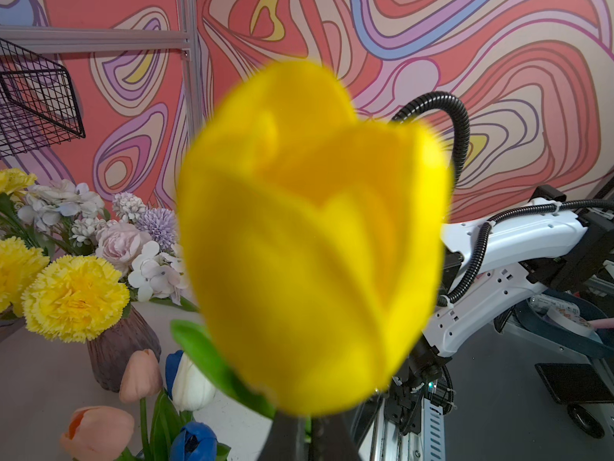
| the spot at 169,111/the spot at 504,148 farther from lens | the spot at 169,111 |
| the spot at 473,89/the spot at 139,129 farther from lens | the spot at 139,129 |
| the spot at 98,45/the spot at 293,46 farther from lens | the spot at 293,46 |
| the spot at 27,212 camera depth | 311 millimeters |
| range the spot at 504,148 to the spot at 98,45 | 846 millimeters |
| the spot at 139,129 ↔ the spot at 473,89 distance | 779 millimeters |
